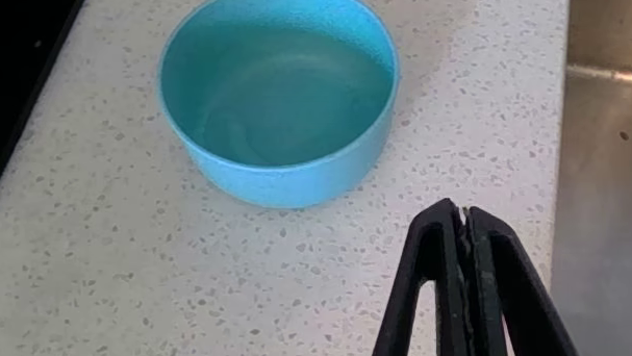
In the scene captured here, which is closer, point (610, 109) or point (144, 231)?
point (144, 231)

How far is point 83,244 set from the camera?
369 mm

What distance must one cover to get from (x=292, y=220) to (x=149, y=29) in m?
0.17

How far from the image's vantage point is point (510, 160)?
37.2 centimetres

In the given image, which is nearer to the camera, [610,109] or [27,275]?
[27,275]

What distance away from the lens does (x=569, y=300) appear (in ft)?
1.51

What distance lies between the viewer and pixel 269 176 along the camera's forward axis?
1.058 ft

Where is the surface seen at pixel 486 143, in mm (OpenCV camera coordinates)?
(98, -20, 379)

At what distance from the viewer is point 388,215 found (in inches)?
14.21

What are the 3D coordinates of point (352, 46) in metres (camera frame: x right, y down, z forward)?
(0.021, -0.072, 0.383)

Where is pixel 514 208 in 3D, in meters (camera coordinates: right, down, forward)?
(0.108, 0.016, 0.355)

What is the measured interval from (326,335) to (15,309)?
0.520 feet

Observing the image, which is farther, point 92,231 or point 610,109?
point 610,109

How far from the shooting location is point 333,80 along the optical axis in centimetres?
39.5

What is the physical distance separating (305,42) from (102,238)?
156mm

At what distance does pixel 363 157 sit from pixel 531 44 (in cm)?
15.0

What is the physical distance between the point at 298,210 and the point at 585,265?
239 mm

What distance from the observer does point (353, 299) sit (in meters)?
0.34

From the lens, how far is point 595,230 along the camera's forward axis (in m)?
0.49

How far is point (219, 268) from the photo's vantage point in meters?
0.35

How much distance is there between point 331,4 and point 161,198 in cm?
13.9
